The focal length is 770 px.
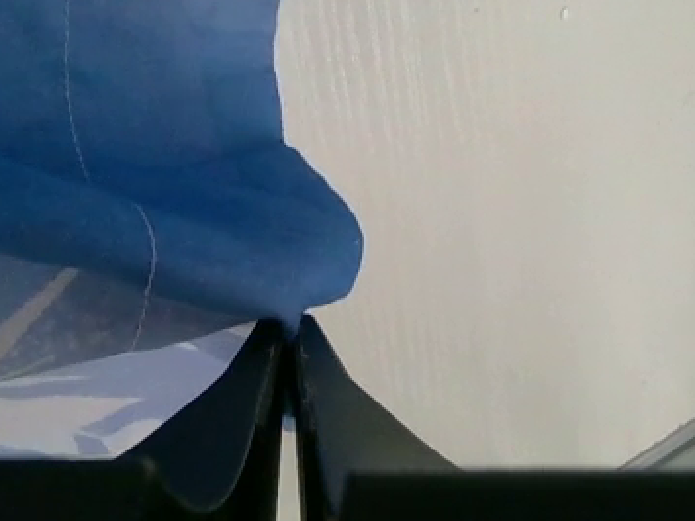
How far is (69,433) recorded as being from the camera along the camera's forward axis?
0.194 metres

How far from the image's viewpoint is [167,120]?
172mm

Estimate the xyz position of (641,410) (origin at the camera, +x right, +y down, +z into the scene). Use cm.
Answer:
(13.0, 6.6, 35.0)

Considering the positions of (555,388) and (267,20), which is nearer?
(267,20)

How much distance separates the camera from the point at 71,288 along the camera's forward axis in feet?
0.547

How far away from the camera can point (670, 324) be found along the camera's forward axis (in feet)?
1.090

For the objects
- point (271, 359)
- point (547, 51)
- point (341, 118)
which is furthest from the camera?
point (547, 51)

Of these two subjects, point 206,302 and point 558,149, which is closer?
point 206,302

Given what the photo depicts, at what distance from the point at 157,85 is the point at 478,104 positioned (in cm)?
9.9

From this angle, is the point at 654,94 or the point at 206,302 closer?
the point at 206,302

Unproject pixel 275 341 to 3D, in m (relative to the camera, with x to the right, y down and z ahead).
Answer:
(-0.012, 0.014, 0.130)

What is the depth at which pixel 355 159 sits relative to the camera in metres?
0.209

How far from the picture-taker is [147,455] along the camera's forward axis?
0.082 metres

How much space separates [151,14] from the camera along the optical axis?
15.9cm

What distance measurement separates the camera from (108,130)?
16.4 centimetres

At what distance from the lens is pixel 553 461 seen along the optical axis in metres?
0.329

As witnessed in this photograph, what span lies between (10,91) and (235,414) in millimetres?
94

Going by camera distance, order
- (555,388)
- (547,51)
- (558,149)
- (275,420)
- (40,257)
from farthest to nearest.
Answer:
1. (555,388)
2. (558,149)
3. (547,51)
4. (40,257)
5. (275,420)

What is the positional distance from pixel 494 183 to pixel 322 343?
0.129 m

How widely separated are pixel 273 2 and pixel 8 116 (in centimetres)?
6.5

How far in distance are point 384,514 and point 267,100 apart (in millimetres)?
163

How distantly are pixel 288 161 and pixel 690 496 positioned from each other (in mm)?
168

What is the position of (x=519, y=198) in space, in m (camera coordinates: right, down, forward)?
(0.055, -0.020, 0.251)
